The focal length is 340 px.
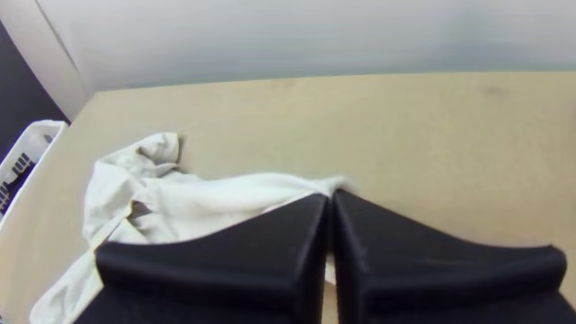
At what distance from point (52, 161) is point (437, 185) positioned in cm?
77.9

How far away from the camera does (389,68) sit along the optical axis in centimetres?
57.0

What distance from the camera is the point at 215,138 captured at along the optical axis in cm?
47.5

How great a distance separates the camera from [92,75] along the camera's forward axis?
100.7cm

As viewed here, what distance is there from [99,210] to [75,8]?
2.376 feet

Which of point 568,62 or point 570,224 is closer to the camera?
point 570,224

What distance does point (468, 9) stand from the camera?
421 millimetres

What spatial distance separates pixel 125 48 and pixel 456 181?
86.3cm

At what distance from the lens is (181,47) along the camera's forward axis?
0.722 m

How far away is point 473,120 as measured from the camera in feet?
1.102

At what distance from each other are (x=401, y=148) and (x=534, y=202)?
157 millimetres

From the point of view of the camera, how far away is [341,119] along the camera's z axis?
41.3 cm

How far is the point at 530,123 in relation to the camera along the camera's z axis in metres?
0.301

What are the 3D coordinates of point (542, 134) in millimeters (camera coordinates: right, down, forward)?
(273, -20, 285)

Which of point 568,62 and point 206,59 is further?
point 206,59

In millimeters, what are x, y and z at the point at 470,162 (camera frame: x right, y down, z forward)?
(185, 6, 306)

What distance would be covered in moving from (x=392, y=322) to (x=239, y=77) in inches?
28.92

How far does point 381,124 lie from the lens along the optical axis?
0.383m

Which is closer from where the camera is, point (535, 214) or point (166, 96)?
point (535, 214)

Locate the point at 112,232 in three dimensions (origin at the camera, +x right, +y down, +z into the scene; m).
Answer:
(-0.227, 0.097, 0.384)

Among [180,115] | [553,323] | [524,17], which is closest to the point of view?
[553,323]

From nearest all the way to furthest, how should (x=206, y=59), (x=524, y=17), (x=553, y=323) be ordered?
(x=553, y=323), (x=524, y=17), (x=206, y=59)

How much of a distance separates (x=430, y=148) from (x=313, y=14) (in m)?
0.335
